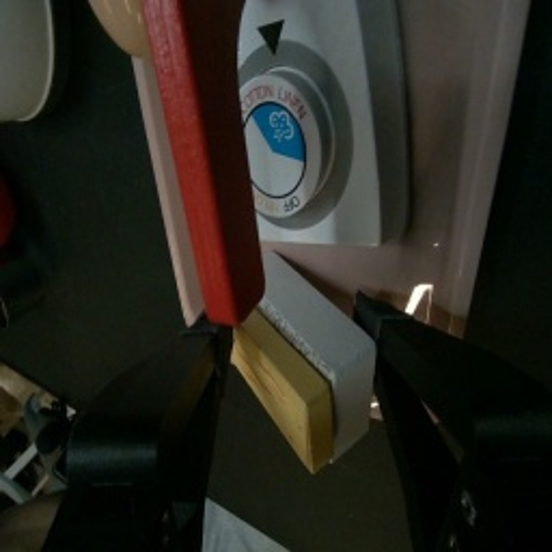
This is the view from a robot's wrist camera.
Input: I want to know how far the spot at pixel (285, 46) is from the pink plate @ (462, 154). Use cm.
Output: 7.0 cm
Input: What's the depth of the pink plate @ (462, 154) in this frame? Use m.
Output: Its depth is about 0.122 m.
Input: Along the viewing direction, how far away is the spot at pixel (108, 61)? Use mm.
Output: 194 mm.
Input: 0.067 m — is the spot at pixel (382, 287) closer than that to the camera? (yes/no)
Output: No.
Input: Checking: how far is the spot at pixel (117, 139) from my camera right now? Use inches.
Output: I'd estimate 8.4 in.
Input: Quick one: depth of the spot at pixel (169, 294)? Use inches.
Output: About 9.7 in.
